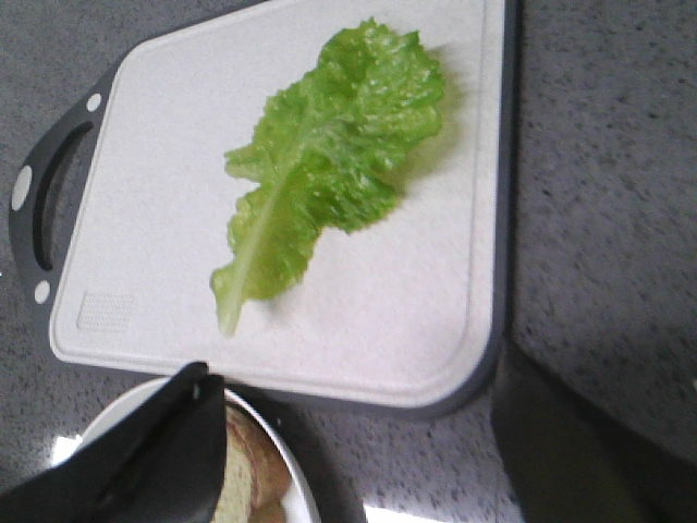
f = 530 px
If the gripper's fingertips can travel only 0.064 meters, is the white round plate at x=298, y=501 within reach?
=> No.
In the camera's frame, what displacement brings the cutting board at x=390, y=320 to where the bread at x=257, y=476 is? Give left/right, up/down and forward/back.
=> Left by 0.057 meters, down by 0.064 meters and back by 0.011 meters.
